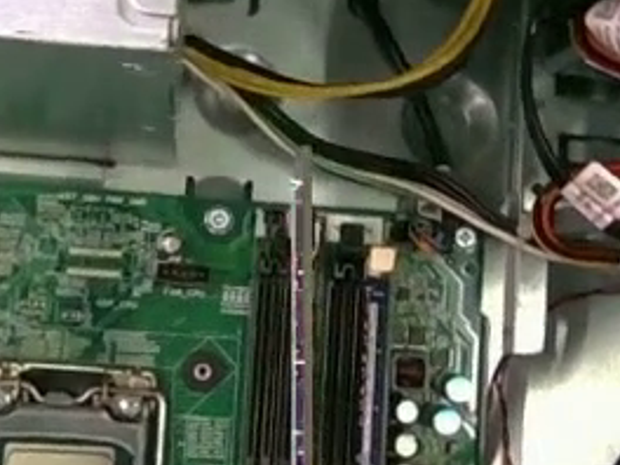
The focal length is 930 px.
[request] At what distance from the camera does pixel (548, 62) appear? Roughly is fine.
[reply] Close to 29 cm.
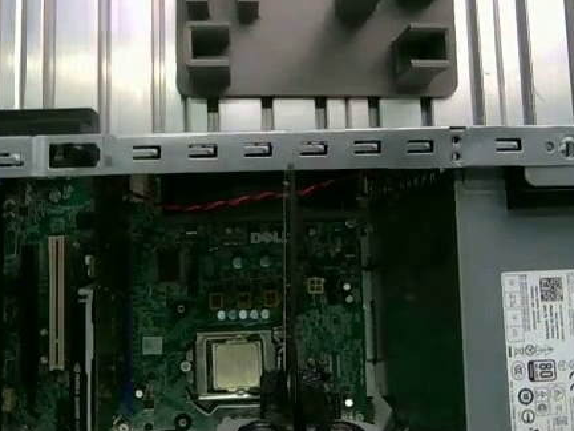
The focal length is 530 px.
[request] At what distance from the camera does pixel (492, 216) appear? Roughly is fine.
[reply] Close to 23 cm.
